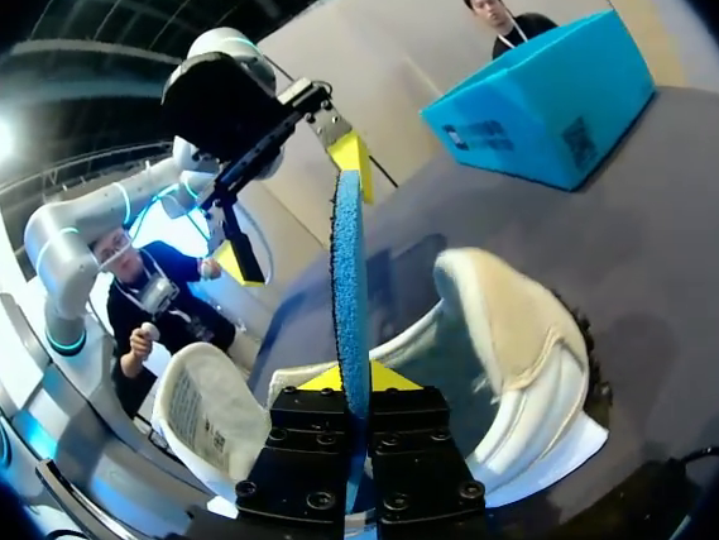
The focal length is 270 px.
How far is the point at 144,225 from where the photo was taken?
1.522 meters

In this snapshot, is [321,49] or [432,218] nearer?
[432,218]

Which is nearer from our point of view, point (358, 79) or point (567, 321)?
point (567, 321)

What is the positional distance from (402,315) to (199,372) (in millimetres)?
235

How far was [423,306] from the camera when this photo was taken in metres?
0.279

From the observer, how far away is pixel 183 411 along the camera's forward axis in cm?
7.3

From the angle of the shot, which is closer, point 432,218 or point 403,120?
point 432,218

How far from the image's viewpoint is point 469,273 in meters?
0.072

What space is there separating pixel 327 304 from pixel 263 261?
160.3cm

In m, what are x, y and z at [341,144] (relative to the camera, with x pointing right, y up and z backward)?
(-0.010, 0.071, -0.139)

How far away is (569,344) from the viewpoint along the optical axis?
0.059 meters

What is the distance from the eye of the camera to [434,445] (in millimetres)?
62

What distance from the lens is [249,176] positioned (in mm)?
193

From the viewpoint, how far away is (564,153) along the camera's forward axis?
186 mm

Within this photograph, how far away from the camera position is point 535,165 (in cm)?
24.1

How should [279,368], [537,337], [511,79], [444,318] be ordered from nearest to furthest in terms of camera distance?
[537,337] < [444,318] < [511,79] < [279,368]

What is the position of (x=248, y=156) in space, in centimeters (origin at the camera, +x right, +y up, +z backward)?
(-8.6, 8.7, -17.8)

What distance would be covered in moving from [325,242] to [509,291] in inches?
77.75

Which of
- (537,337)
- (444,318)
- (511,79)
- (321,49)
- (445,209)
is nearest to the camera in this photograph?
(537,337)

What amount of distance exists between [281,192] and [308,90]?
1796mm

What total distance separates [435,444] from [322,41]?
71.40 inches

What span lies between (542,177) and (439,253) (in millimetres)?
166

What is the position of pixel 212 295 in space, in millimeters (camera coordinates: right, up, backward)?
(-1256, -222, -2032)
